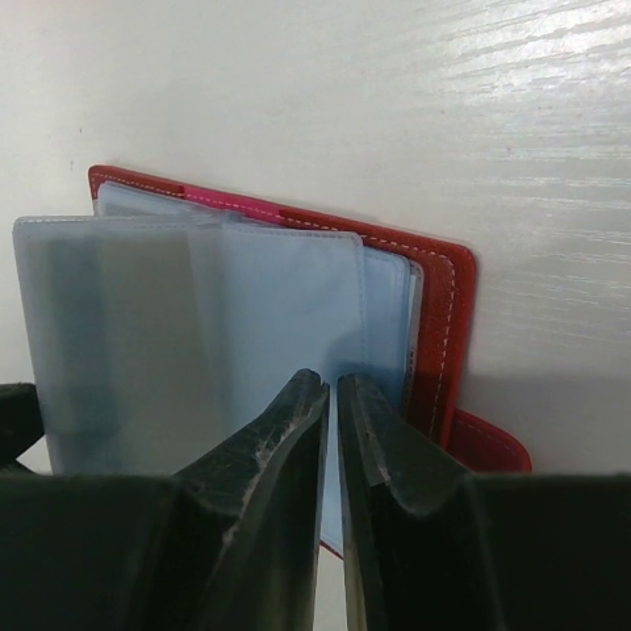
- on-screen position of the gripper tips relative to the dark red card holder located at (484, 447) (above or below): above
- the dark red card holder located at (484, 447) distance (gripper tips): 4.1 centimetres
